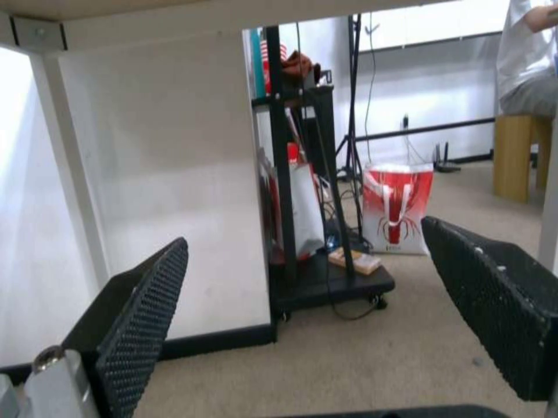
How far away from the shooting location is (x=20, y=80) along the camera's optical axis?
71.9 centimetres

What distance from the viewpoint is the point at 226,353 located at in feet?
2.854

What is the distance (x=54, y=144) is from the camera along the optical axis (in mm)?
648

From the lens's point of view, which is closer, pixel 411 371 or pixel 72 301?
pixel 411 371

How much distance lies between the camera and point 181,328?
0.877m

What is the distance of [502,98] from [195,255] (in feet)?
6.504

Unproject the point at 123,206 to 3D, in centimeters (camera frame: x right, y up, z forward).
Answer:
(-44.5, 1.4, 79.3)

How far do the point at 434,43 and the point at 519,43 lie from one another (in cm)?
89.2

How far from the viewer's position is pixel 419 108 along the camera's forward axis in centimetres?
288.4

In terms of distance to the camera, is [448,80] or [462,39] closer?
[462,39]

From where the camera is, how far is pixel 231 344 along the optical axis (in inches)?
34.80

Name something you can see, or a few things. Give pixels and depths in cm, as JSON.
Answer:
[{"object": "black wheeled rack", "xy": [283, 191], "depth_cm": 93.8}]

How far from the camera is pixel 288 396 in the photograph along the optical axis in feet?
2.274

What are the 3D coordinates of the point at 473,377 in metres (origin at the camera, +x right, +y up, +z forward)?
(0.465, -0.297, 0.684)

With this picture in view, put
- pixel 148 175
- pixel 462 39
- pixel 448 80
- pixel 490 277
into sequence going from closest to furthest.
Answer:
pixel 490 277, pixel 148 175, pixel 462 39, pixel 448 80

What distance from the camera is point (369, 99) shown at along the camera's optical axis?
9.375 ft

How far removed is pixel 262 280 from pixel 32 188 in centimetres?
67.2

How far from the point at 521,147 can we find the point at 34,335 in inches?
95.50
